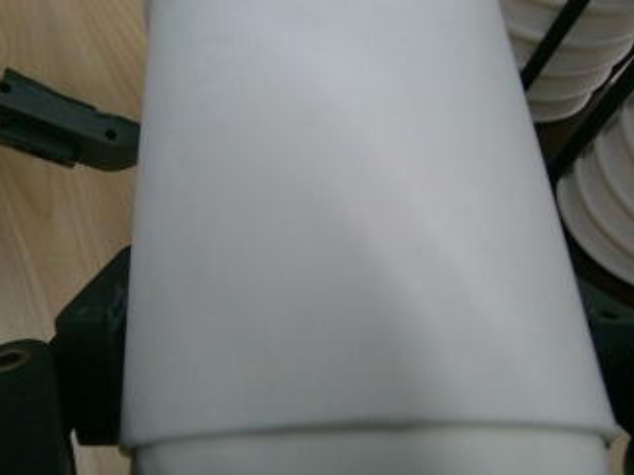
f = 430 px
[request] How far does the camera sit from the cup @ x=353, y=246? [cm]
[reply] approximately 6.0 cm
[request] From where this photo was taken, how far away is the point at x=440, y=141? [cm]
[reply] approximately 6.8 cm
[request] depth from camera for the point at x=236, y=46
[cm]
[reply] approximately 7.0 cm
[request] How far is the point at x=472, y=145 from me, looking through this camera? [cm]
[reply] approximately 7.0 cm
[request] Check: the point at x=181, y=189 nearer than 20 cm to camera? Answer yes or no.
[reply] yes
